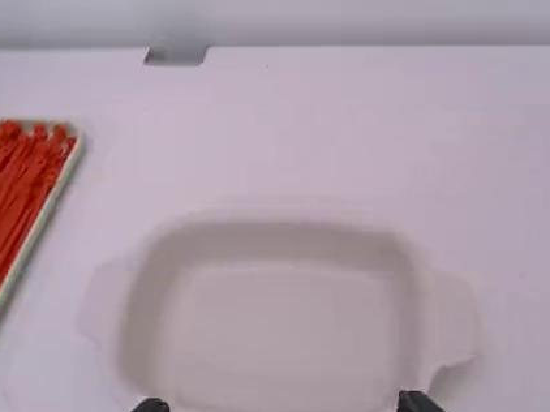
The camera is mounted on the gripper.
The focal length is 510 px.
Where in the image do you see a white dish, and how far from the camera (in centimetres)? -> (280, 322), 33.8 centimeters
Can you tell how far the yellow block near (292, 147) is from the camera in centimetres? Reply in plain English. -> The camera can't see the yellow block from here.
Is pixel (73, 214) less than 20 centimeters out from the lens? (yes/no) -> No
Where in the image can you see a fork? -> I'd need a view that shows the fork, and this one doesn't.
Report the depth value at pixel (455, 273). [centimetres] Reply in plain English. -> Pixel (455, 273) sits 34.9 centimeters from the camera.
